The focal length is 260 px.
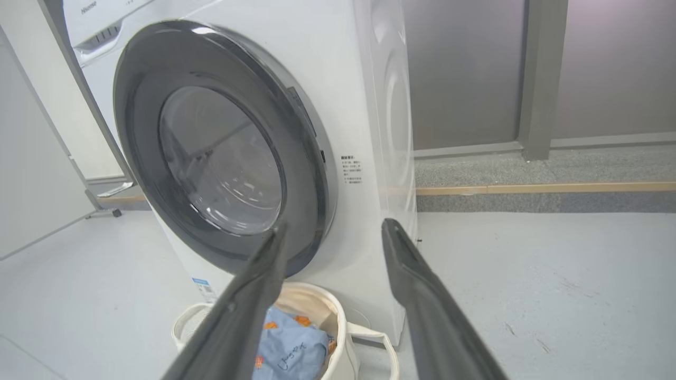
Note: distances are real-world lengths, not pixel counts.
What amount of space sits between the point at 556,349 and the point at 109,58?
1.108 m

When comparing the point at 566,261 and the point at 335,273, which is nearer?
the point at 335,273

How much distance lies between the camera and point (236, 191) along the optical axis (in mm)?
582

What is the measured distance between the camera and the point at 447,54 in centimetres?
110.3

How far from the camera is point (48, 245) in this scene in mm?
1682

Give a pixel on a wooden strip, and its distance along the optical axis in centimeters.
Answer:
[528, 188], 94.4 centimeters

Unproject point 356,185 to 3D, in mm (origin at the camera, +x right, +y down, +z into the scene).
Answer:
(34, -5, 426)

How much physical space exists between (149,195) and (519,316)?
0.923 meters

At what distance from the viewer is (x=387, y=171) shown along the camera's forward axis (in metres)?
0.470

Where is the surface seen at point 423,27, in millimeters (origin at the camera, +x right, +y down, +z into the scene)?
(371, -680, 1081)

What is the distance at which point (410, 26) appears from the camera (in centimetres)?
109.2

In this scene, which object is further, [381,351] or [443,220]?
[443,220]

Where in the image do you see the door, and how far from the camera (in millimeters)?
(311, 174), 391 millimeters

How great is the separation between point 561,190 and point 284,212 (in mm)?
1000

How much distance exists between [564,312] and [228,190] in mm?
846

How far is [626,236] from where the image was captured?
768 millimetres

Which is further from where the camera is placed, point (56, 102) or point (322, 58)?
point (56, 102)

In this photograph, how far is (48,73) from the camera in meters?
1.511

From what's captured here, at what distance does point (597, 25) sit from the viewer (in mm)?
835
